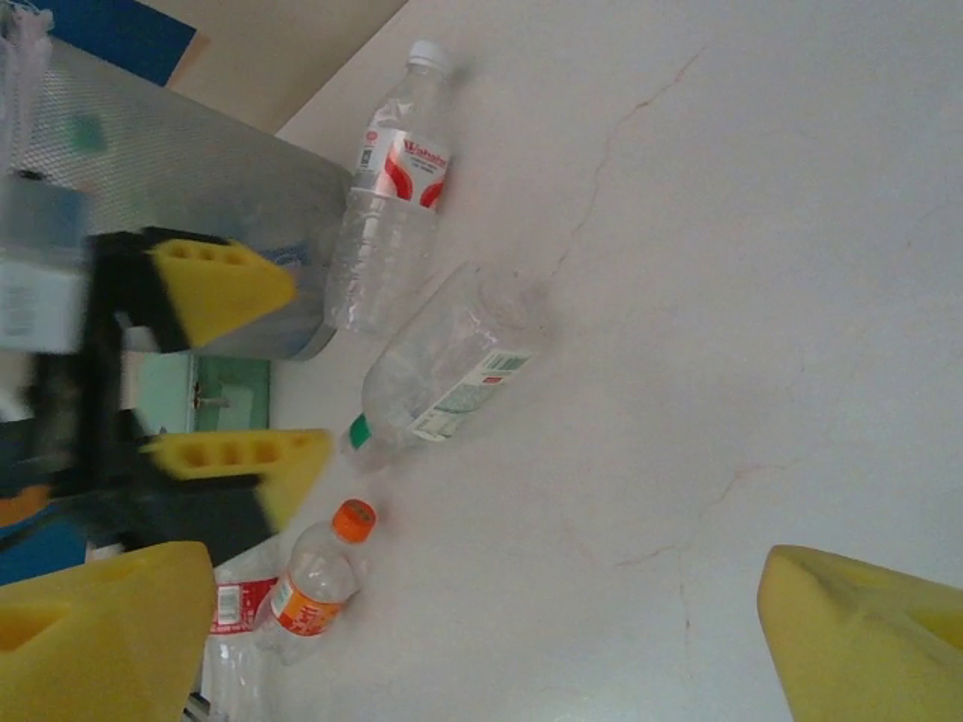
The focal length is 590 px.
Of the red-and-white label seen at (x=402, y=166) and the white-capped bottle seen at (x=382, y=251), which object has the smaller physical size?
The red-and-white label.
Which is it in the photo: is the orange-capped bottle seen at (x=319, y=579) up or down from the red-and-white label?
Down.
Is the measured width of the orange-capped bottle seen at (x=319, y=579) above 4.2 inches? Reply YES or NO.
NO.
What should the robot do to move the red-and-white label seen at (x=402, y=166) to where the white-capped bottle seen at (x=382, y=251) is? Give the distances along the camera's left/right, up/down and forward/back. Measure in inches.
Left: 0.6 inches; down: 2.4 inches; forward: 0.5 inches.
